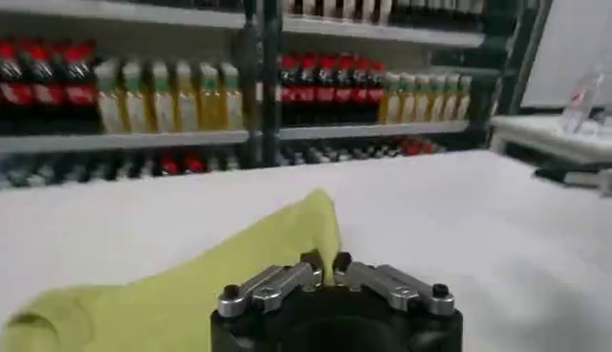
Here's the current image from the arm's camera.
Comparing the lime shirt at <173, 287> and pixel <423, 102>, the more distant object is pixel <423, 102>.
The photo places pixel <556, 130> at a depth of 113.4 centimetres.
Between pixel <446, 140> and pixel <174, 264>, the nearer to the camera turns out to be pixel <174, 264>.
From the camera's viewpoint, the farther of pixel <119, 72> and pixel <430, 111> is pixel <430, 111>.
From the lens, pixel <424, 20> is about 124.6 centimetres away.
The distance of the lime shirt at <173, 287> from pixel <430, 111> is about 129.4 centimetres.
